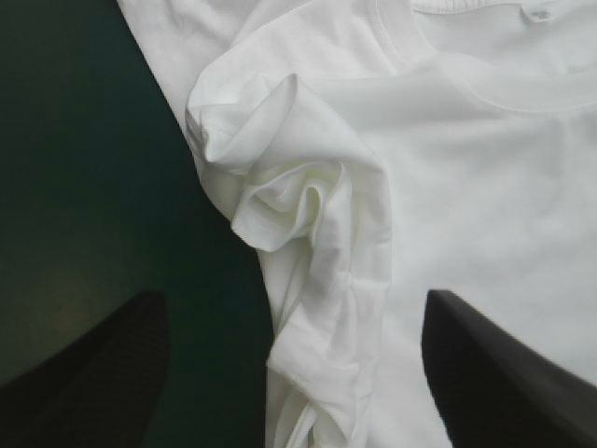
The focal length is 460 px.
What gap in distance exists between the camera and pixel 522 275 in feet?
0.869

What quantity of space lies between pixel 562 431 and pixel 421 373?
0.205 meters

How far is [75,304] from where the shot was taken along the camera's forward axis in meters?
0.250

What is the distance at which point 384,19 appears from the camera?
0.277 meters

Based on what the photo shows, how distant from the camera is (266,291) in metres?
0.256

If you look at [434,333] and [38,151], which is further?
[38,151]

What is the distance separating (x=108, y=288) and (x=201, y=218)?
0.203 ft

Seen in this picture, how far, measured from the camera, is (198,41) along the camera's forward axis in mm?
269

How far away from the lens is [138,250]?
0.835 ft

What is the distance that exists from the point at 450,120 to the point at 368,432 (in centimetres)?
17.9

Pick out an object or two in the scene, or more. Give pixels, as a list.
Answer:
- neck tag [537,12]

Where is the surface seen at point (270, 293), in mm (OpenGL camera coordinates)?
(-13, -50, -251)

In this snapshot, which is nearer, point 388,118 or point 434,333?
point 434,333

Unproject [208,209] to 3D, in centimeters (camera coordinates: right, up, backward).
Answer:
(-4.9, -0.5, -25.9)

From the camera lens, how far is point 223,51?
0.269 meters

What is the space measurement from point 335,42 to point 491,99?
97mm

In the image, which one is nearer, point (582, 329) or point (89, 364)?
point (89, 364)

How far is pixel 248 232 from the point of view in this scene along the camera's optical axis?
23.4cm
